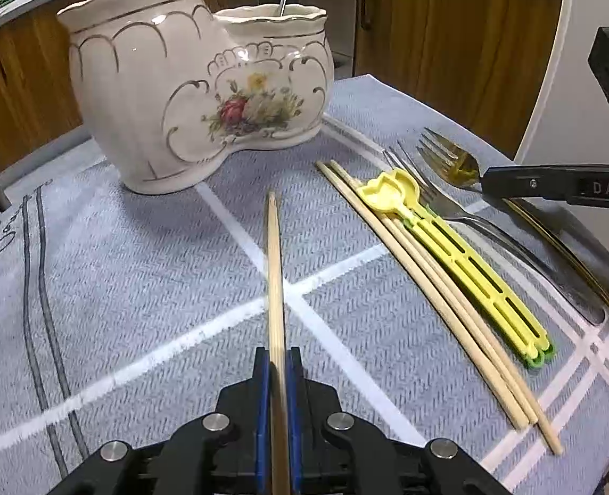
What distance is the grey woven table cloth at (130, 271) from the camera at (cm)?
~15.4 cm.

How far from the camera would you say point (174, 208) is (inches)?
~7.3 in.

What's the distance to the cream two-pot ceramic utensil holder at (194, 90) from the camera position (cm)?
~15.1 cm.

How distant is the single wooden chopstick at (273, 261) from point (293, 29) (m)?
~0.138 m.

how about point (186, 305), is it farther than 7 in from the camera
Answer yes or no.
No.

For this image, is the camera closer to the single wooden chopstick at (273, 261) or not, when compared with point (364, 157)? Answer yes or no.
Yes.

